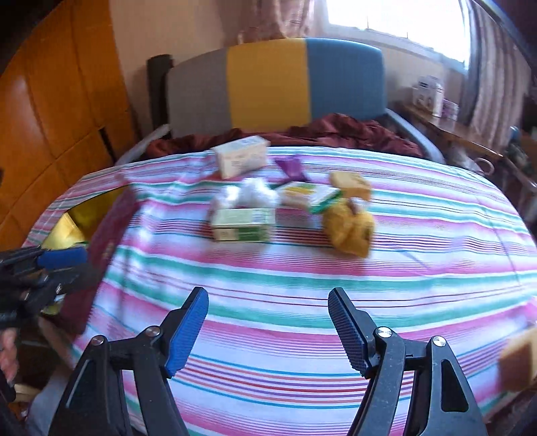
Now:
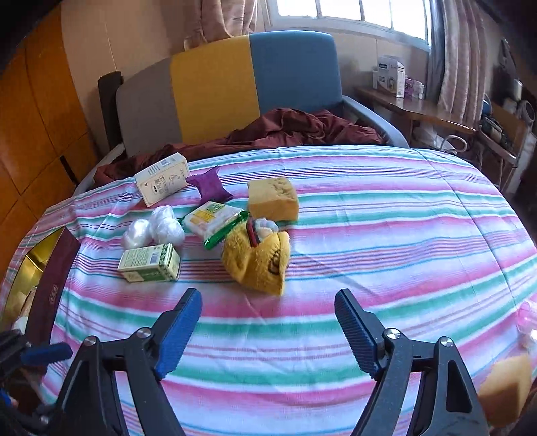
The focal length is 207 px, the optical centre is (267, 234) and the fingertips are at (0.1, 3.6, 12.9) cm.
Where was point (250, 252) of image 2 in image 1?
[351, 221]
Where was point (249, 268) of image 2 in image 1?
[349, 233]
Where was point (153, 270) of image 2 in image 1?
[253, 229]
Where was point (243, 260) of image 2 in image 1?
[345, 226]
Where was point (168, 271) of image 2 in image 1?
[266, 232]
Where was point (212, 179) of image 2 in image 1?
[297, 163]
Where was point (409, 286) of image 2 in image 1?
[450, 266]
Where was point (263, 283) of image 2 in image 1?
[355, 247]
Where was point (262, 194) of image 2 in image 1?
[347, 181]
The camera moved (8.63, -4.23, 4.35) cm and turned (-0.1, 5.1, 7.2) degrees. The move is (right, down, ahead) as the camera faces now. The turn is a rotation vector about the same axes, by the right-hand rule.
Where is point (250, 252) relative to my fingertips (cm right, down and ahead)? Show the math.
In image 1: (351, 221)
Lens distortion: too large to triangulate
Depth ≈ 18.3 cm
Right of the camera = (x − centre x) × depth / focal length = (250 − 267) × 18.3 / 207 = -1.5 cm
Down from the camera = (y − centre y) × depth / focal length = (252 − 234) × 18.3 / 207 = 1.6 cm
Offset = (right, down, depth) − fingertips = (-1.5, 1.6, 18.3) − (0.1, 3.6, 12.9) = (-1.6, -2.0, 5.4) cm
Between the fingers? no
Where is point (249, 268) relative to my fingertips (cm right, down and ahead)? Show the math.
In image 1: (349, 233)
Lens distortion: small
Without the rotation = (349, 233) rotated by (0.1, -5.1, -7.2) degrees = (328, 224)
Shift in x = 328 − 249 = 79 px
Pixels from centre = 328 − 267 = 61 px
Depth = (focal length × move right − pixels from centre × move ahead) / shift = (207 × 8.63 − 61 × 4.35) / 79 = (1786.41 − 265.35) / 79 = 1521.06 / 79 = 19.3 cm
Right of the camera = (x − centre x) × depth / focal length = (249 − 267) × 19.3 / 207 = -1.7 cm
Down from the camera = (y − centre y) × depth / focal length = (268 − 234) × 19.3 / 207 = 3.2 cm
Offset = (right, down, depth) − fingertips = (-1.7, 3.2, 19.3) − (0.1, 3.6, 12.9) = (-1.8, -0.4, 6.4) cm
Between the fingers? no
